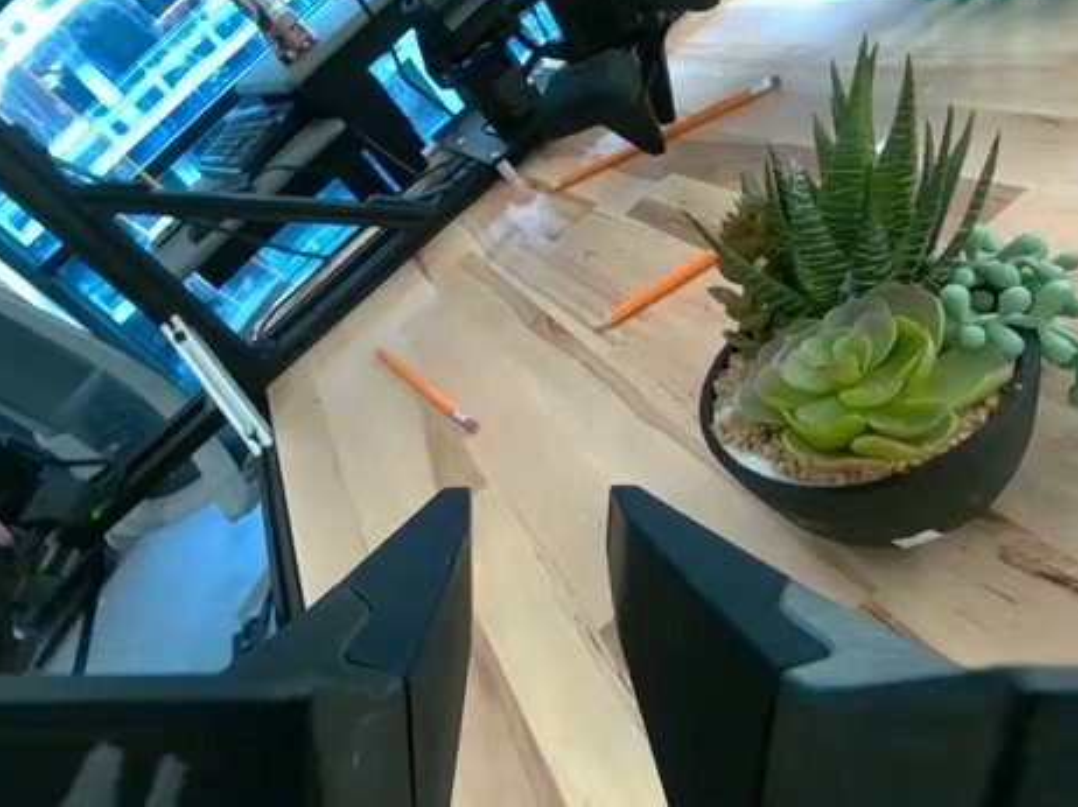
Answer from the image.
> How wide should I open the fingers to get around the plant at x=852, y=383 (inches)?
2.3 inches
